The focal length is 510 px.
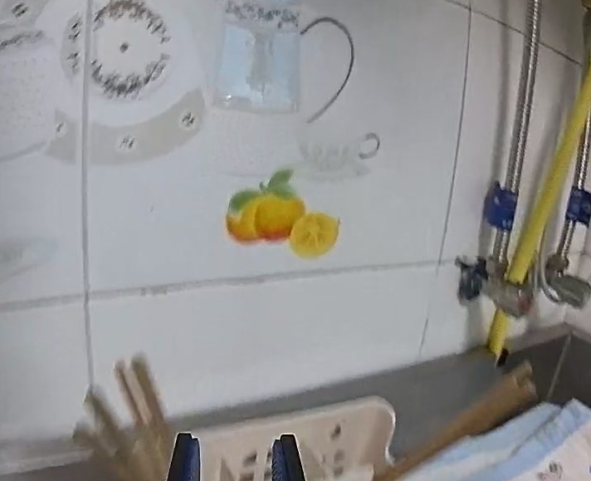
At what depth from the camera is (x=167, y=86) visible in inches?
12.28

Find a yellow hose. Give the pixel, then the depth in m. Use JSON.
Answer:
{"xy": [566, 144], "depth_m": 0.474}

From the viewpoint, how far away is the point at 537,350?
0.620 metres

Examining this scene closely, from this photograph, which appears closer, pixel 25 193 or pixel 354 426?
pixel 25 193

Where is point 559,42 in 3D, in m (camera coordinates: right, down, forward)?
(0.312, -0.242, 0.517)

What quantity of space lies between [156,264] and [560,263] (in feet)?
1.517

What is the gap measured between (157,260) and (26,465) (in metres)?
0.172

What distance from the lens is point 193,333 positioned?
0.370m

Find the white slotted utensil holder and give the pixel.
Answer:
(312, 449)

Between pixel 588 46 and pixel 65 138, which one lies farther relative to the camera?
pixel 588 46

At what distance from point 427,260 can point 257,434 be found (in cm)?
24.1

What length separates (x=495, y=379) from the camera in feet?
1.901

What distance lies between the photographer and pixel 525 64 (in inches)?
16.81

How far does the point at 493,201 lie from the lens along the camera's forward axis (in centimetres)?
48.8

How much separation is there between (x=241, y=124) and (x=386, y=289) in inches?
8.20

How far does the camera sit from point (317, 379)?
0.450 metres

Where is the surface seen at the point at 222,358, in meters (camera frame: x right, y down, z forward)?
(-0.057, 0.091, 0.389)

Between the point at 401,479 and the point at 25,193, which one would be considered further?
the point at 401,479

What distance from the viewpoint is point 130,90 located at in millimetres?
300
